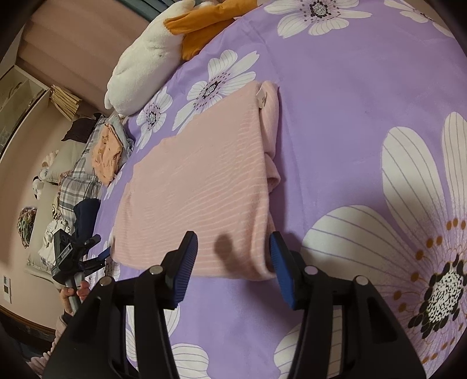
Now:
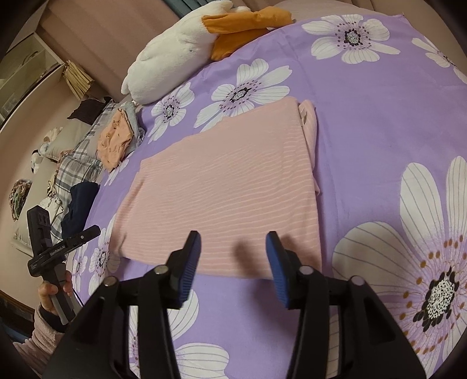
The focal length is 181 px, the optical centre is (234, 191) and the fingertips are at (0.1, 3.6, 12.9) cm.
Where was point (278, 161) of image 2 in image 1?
[232, 151]
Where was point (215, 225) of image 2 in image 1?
[179, 225]
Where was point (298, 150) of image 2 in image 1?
[250, 135]
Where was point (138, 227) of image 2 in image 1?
[128, 234]
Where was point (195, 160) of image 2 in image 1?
[169, 163]
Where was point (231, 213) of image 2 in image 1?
[192, 211]
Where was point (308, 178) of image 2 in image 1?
[258, 163]
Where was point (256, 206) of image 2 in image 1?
[212, 202]
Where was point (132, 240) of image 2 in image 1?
[123, 246]
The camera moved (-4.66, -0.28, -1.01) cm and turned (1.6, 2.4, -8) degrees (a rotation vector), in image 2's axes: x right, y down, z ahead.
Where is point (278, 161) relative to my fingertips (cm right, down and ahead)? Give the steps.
Same point in image 1: (232, 151)
Lens distortion: small
With the camera's turn undone = (232, 151) rotated by (-1.6, -2.4, 8) degrees = (230, 156)
Disparity in x = 230 - 278 = -48 px
Pixels from centre = 230 - 234 = -4 px
Depth = (focal length * move right - pixels from centre * move ahead) / disparity = (181 * (-4.66) - (-4) * (-1.01)) / (-48) = (-843.46 - 4.04) / (-48) = -847.5 / (-48) = 17.7 cm
Right of the camera = (x - centre x) * depth / focal length = (278 - 234) * 17.7 / 181 = 4.3 cm
Down from the camera = (y - centre y) * depth / focal length = (161 - 191) * 17.7 / 181 = -2.9 cm
From the fingertips = (right, down, depth) - fingertips = (4.3, -2.9, 17.7) - (0.1, 3.6, 12.9) = (4.2, -6.5, 4.8) cm
Between the fingers? no
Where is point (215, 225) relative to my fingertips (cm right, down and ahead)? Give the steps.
Same point in image 1: (179, 225)
Lens distortion: small
With the camera's turn undone = (179, 225) rotated by (-1.6, -2.4, 8) degrees = (166, 222)
Disparity in x = 166 - 215 = -49 px
Pixels from centre = 166 - 234 = -68 px
Depth = (focal length * move right - pixels from centre * move ahead) / disparity = (181 * (-4.66) - (-68) * (-1.01)) / (-49) = (-843.46 - 68.68) / (-49) = -912.14 / (-49) = 18.6 cm
Right of the camera = (x - centre x) * depth / focal length = (215 - 234) * 18.6 / 181 = -2.0 cm
Down from the camera = (y - centre y) * depth / focal length = (225 - 191) * 18.6 / 181 = 3.5 cm
From the fingertips = (right, down, depth) - fingertips = (-2.0, 3.5, 18.6) - (0.1, 3.6, 12.9) = (-2.1, -0.1, 5.7) cm
Between the fingers? no
